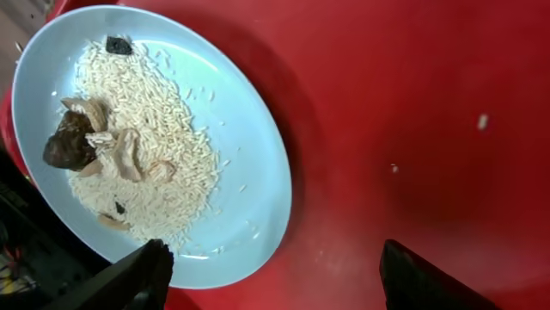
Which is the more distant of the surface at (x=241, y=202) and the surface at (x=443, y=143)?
The surface at (x=241, y=202)
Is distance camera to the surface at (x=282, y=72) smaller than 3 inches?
Nope
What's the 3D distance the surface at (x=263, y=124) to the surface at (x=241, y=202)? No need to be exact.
2 inches
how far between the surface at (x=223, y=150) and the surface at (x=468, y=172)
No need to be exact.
5 inches
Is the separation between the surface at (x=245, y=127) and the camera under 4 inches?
Nope
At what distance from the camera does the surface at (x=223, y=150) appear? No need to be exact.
7 inches
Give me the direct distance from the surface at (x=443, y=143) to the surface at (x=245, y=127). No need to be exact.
4 inches
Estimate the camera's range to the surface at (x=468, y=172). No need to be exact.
6 inches
